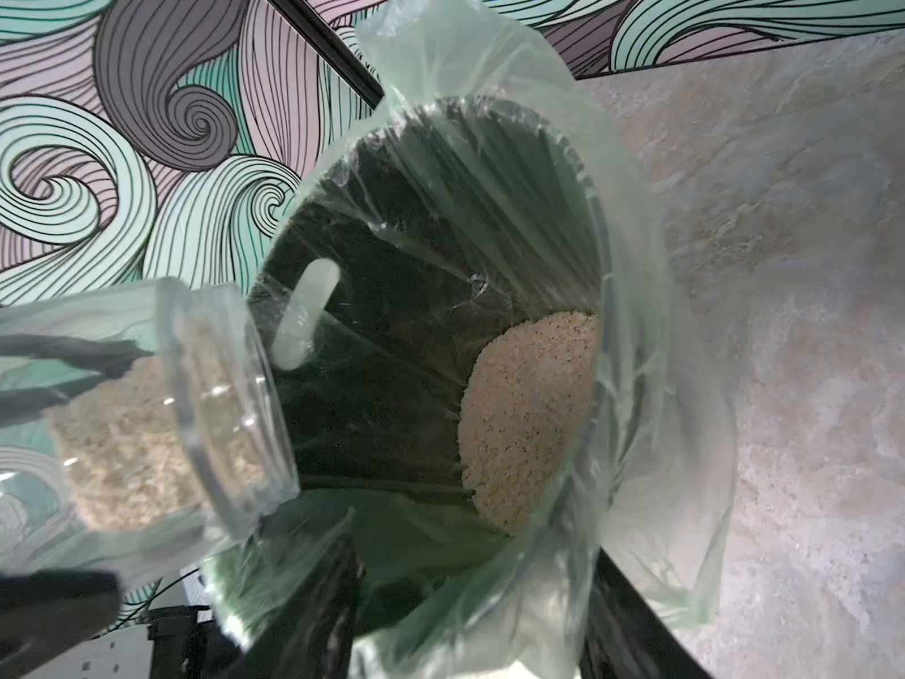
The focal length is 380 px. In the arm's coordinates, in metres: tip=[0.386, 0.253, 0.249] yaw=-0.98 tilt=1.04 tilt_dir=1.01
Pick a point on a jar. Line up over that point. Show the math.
Jar: pixel (95, 439)
Spot straight below the gripper: (646, 539)
Error right in the picture ≈ -0.059 m
Error up in the picture ≈ 0.022 m
Picture right, in the arm's axes = (cos(yaw), sin(yaw)) = (cos(-0.98), sin(-0.98)) = (0.557, -0.830)
Picture up, in the arm's axes = (-sin(yaw), cos(yaw)) = (0.830, 0.557)
Move = error right × picture right + error up × picture up = -0.059 × (0.557, -0.830) + 0.022 × (0.830, 0.557) = (-0.015, 0.061) m
New position = tip + move = (0.386, 0.253) + (-0.015, 0.061) = (0.371, 0.314) m
Length of the move = √((-0.015)² + 0.061²) = 0.063 m
Lined up before moving (within 0.02 m)? 0.063 ≥ 0.02, so no
